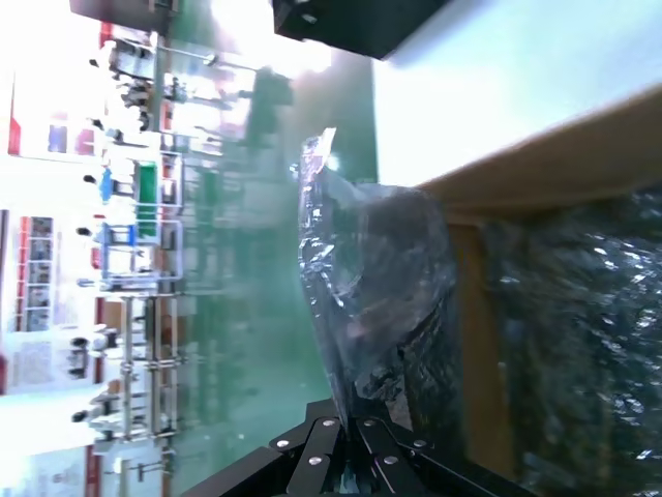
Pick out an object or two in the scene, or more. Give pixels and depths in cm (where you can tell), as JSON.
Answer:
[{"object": "box wall", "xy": [539, 171], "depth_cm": 23.0}, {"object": "packaging", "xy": [373, 280]}]

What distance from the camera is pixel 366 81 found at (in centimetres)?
64.8

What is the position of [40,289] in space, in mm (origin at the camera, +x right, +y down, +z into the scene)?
(-4403, 656, 6152)

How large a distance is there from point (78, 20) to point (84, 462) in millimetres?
6526

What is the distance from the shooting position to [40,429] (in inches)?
232.98

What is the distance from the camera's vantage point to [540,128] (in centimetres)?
35.7

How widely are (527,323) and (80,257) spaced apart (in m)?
7.233

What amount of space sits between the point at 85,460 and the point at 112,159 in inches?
176.58

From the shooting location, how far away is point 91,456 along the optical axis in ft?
19.393

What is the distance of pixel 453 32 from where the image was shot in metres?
0.452

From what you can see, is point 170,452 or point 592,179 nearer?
point 592,179

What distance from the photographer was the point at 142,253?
241.81 inches

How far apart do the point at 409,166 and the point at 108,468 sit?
7.112 metres

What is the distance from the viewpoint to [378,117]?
1.875ft

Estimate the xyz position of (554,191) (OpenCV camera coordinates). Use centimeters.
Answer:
(15.0, -3.7, 26.7)

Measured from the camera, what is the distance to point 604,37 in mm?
313

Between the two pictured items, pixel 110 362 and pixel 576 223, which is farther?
pixel 110 362
